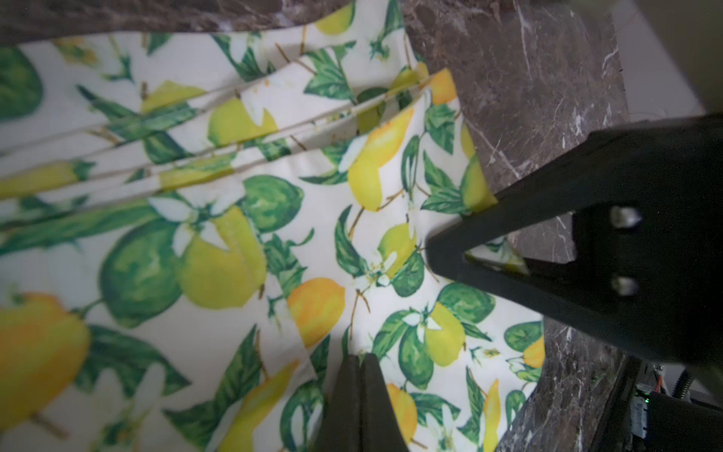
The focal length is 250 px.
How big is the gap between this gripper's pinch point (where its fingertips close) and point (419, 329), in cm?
3.4

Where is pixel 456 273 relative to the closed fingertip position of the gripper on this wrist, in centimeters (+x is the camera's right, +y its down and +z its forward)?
(4.3, -3.2, 1.6)

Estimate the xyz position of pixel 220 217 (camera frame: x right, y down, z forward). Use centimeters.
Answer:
(-3.8, -0.2, 6.9)

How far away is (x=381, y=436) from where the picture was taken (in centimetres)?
6.1

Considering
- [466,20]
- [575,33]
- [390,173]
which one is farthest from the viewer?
[575,33]

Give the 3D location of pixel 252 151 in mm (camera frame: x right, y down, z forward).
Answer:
(-32, -21, 76)

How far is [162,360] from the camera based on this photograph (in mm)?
61

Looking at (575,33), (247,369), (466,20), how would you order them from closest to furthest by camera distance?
(247,369) < (466,20) < (575,33)

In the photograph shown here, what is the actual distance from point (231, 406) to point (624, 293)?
0.409ft

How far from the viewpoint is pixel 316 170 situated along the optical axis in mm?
82

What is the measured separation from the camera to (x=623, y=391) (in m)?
0.275

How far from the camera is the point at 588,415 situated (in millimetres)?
235

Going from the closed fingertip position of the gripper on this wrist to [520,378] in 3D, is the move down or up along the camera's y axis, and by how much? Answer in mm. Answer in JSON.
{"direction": "down", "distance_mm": 21}

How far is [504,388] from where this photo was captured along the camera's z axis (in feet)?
0.417

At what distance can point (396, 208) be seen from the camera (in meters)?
0.099

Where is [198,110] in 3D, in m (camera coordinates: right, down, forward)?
(-0.046, -0.031, 0.073)

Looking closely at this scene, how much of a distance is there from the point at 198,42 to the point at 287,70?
27 millimetres

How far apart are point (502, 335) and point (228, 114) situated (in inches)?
5.60

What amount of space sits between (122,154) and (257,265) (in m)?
0.042

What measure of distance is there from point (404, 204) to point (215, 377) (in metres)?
0.080

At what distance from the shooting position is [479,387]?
0.400 ft

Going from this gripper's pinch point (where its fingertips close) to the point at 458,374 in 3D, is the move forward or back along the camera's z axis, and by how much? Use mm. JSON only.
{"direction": "forward", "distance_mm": 23}

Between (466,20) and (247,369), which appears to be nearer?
(247,369)

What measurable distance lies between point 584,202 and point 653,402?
13.74 inches

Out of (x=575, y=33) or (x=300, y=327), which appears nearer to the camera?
(x=300, y=327)

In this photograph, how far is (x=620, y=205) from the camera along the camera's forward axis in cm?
7.7
